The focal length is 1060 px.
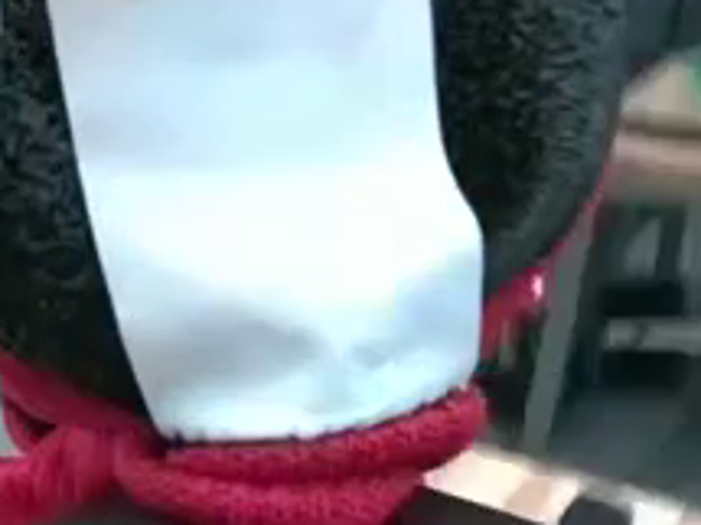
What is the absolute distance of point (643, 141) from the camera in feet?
6.225

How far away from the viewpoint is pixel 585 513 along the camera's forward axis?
2.492ft

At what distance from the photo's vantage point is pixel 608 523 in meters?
0.757

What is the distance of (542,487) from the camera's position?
815 millimetres

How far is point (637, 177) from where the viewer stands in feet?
5.947

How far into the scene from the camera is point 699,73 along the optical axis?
7.578ft
